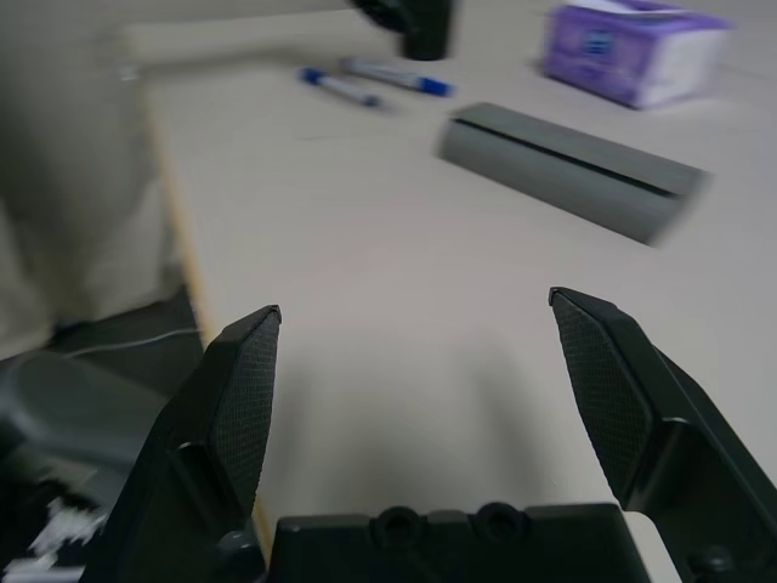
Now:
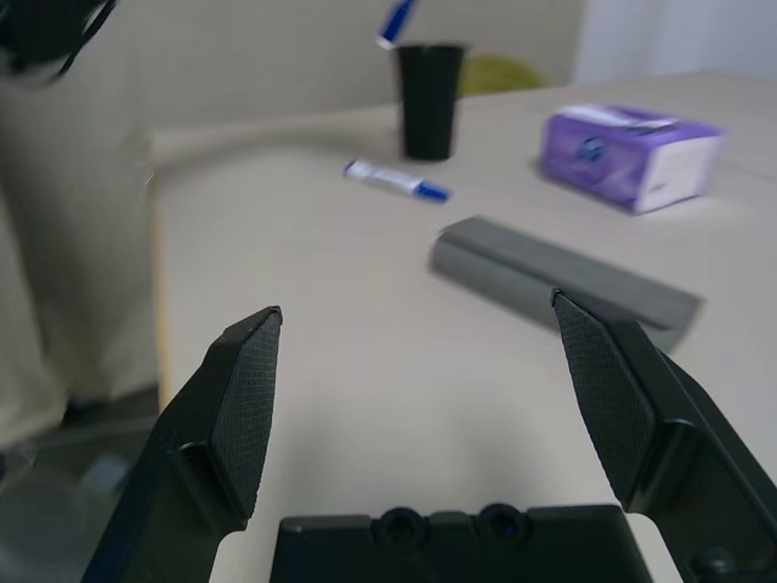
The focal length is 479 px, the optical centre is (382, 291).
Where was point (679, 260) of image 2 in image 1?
[678, 150]
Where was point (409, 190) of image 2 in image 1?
[410, 82]
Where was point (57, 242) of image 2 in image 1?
[29, 157]
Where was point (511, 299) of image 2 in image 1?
[520, 178]
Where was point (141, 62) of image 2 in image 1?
out of view
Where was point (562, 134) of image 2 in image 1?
[569, 24]
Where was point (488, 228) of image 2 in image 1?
[497, 112]
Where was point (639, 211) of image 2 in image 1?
[640, 107]
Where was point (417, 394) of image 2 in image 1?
[434, 258]
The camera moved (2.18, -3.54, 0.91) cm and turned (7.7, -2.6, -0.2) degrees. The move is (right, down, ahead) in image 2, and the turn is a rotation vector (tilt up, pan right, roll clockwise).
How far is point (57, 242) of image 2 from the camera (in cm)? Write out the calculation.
In image 1: (29, 157)
Lens distortion: small
Corrected for the turn = (29, 157) rotated by (-7.7, 2.6, 0.2) degrees = (71, 226)
Parallax in y = 226 - 242 = -16 px
Pixels from centre = 226 - 291 = -65 px
Depth = (focal length × move down - pixels from centre × move ahead) / parallax = (479 × (-3.54) - (-65) × 0.91) / (-16) = (-1695.66 - (-59.15)) / (-16) = -1636.51 / (-16) = 102.3 cm
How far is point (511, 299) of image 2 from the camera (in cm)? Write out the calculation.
In image 1: (520, 178)
Lens distortion: small
Corrected for the turn = (520, 178) rotated by (-7.7, 2.6, 0.2) degrees = (541, 244)
Parallax in y = 244 - 299 = -55 px
Pixels from centre = 244 - 291 = -47 px
Depth = (focal length × move down - pixels from centre × move ahead) / parallax = (479 × (-3.54) - (-47) × 0.91) / (-55) = (-1695.66 - (-42.77)) / (-55) = -1652.89 / (-55) = 30.1 cm
